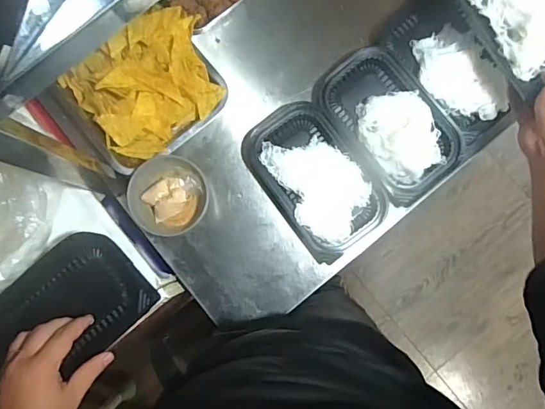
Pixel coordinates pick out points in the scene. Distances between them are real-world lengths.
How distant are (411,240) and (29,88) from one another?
1.38 metres

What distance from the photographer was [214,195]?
699mm

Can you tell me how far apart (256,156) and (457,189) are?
106.6 cm

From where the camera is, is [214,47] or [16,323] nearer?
[16,323]

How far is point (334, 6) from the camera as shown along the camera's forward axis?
71.9 centimetres

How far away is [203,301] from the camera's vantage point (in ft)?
2.22

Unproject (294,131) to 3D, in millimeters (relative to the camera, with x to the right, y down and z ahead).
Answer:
(34, -113, 695)

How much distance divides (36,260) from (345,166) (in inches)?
17.28

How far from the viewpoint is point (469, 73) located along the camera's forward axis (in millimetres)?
665

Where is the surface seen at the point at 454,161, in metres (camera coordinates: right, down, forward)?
(0.269, -0.064, 0.666)

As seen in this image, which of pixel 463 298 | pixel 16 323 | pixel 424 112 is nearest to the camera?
pixel 16 323

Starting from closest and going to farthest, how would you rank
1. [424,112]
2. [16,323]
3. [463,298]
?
[16,323]
[424,112]
[463,298]

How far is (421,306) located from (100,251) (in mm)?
1229

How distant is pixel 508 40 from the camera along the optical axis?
1.957 feet

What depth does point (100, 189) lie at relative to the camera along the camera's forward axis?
2.216 feet

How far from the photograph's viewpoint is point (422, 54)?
0.68 m

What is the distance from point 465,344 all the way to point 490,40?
1172 millimetres

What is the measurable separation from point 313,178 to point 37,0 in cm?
42.5

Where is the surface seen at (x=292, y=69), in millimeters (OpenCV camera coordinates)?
(31, -214, 713)

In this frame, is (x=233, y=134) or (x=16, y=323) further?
(x=233, y=134)

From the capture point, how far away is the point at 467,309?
148.9 cm

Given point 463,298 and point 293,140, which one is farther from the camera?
point 463,298

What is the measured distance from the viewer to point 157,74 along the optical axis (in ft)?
2.09
